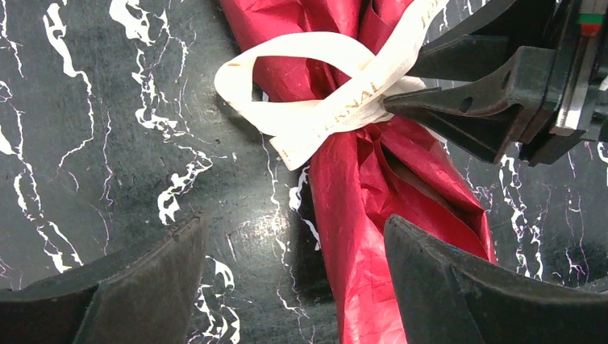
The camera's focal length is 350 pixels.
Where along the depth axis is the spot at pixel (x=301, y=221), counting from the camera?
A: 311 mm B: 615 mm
A
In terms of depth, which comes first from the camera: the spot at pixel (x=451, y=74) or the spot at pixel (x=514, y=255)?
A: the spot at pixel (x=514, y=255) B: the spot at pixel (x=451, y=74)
B
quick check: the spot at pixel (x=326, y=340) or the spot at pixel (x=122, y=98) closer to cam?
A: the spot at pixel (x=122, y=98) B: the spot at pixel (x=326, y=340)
A
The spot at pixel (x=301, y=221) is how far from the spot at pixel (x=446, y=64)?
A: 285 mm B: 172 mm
B
